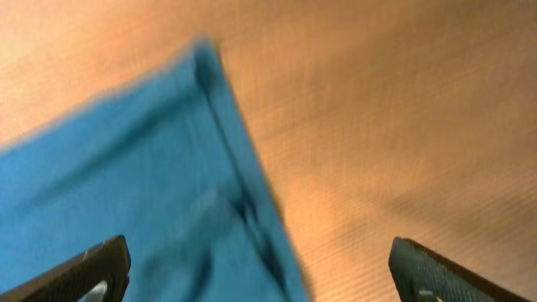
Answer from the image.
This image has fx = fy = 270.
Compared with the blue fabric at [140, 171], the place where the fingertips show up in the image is lower.
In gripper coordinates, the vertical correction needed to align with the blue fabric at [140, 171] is 4.5 centimeters down.
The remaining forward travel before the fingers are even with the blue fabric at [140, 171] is 13.6 centimeters.
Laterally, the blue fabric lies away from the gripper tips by 11.1 centimeters to the left.
